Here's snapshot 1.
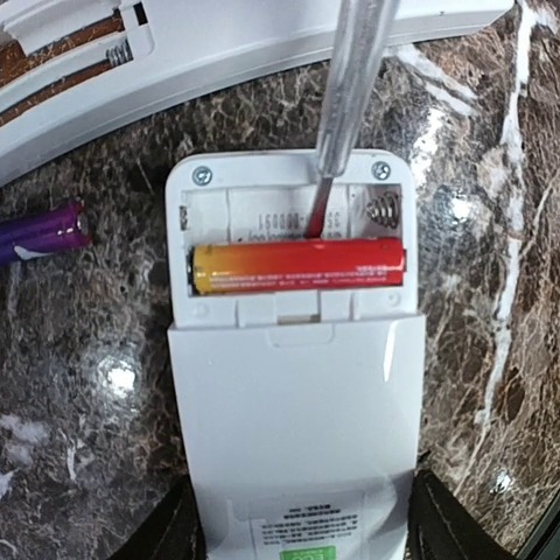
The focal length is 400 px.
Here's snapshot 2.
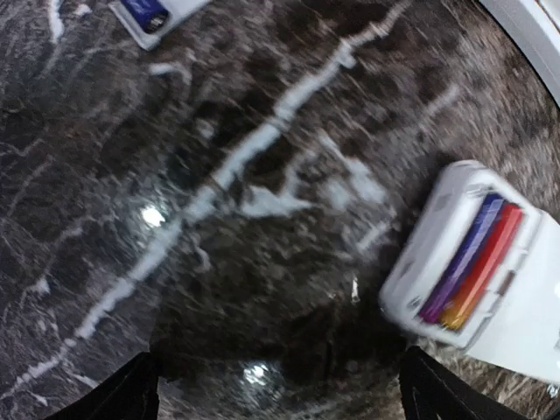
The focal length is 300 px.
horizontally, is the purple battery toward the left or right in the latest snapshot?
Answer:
Right.
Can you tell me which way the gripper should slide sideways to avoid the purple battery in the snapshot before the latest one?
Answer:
Right.
